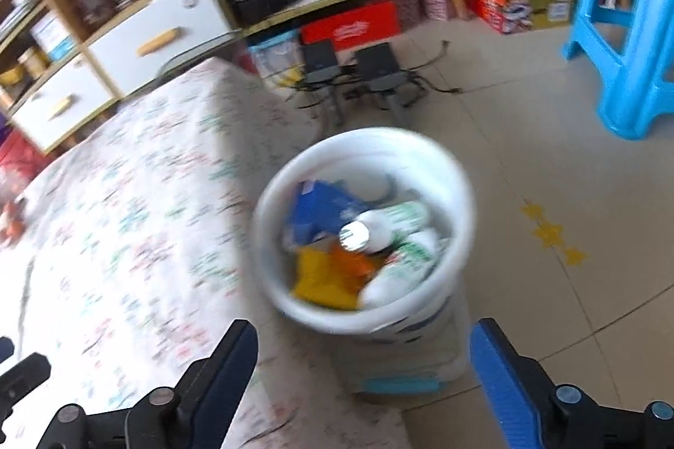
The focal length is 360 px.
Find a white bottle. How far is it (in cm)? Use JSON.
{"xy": [373, 230], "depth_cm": 31.3}
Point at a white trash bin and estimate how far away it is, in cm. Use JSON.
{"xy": [383, 166], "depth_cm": 36.3}
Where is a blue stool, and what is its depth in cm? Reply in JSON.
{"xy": [629, 85], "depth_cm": 54.5}
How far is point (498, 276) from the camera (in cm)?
55.0
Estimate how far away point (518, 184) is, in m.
0.627
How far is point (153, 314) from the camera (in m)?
0.268
